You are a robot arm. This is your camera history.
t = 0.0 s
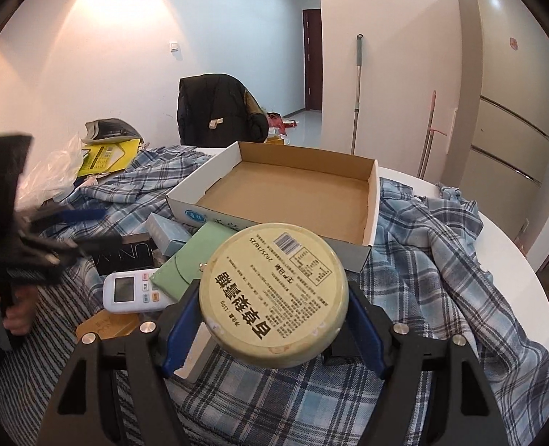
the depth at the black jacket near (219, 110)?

Roughly 129.4 centimeters.

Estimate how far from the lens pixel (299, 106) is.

The depth is 382.7 centimeters.

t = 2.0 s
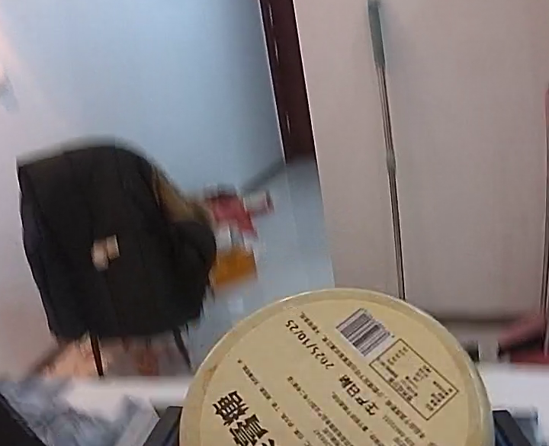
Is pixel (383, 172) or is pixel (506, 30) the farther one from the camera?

Pixel (383, 172) is further.

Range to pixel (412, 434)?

Depth: 8.2 centimeters.

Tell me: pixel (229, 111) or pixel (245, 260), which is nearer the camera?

Pixel (245, 260) sits closer.

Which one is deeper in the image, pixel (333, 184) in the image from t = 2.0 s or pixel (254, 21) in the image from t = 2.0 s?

pixel (254, 21) in the image from t = 2.0 s

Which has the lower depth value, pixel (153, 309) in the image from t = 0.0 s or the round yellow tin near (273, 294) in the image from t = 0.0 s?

The round yellow tin near (273, 294) in the image from t = 0.0 s, by the look of it.

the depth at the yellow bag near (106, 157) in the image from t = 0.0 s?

46.9 centimeters, roughly.

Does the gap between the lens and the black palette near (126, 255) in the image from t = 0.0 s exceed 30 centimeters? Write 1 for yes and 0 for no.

0

